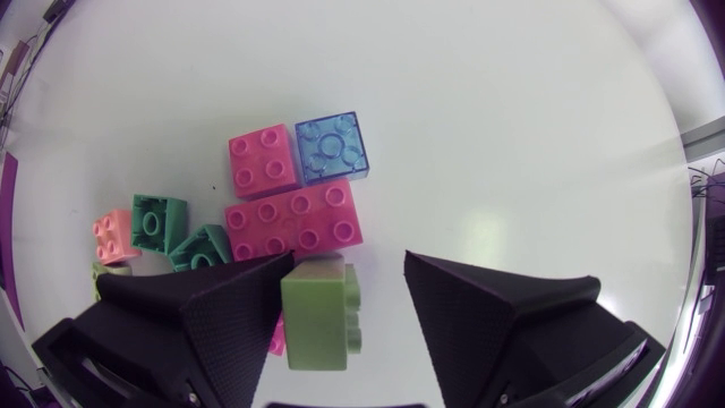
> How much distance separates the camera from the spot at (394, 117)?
144 mm.
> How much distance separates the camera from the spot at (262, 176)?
118 mm.
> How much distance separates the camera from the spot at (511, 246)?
135 mm.
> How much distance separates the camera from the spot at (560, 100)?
153 mm.
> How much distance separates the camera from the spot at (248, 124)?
141 mm.
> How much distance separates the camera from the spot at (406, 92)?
147 mm.
